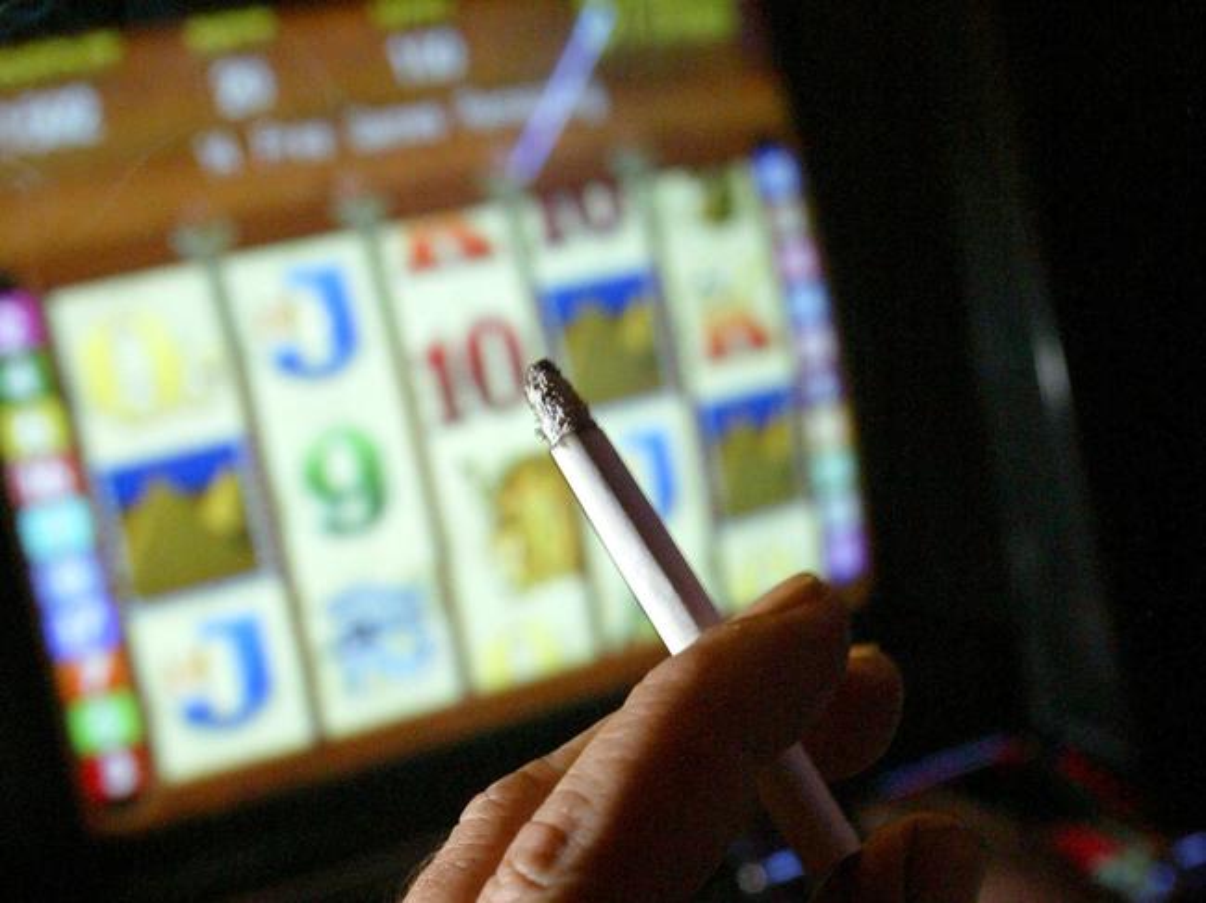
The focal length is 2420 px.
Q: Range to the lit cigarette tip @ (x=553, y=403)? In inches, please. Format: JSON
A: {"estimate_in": 12.0}
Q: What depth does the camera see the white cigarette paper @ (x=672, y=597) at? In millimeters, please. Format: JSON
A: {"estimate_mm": 310}
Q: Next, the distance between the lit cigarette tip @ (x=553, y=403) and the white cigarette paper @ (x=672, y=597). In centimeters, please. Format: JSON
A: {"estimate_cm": 3.0}
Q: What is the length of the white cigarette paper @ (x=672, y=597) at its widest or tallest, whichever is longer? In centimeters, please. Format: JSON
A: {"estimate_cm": 7.4}
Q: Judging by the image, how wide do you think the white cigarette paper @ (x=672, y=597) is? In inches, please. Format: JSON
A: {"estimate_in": 0.3}
